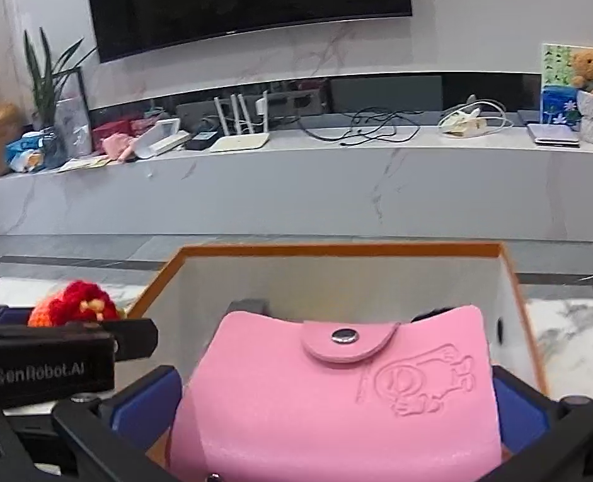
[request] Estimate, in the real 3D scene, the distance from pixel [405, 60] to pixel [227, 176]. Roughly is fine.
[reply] 0.7 m
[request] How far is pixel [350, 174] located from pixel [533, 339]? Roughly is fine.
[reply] 1.2 m
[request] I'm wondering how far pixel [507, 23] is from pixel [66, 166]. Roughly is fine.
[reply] 1.8 m
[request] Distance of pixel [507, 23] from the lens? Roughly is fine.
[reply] 1.3 m
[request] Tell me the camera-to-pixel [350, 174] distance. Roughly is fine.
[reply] 1.5 m
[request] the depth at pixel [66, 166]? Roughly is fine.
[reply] 1.8 m
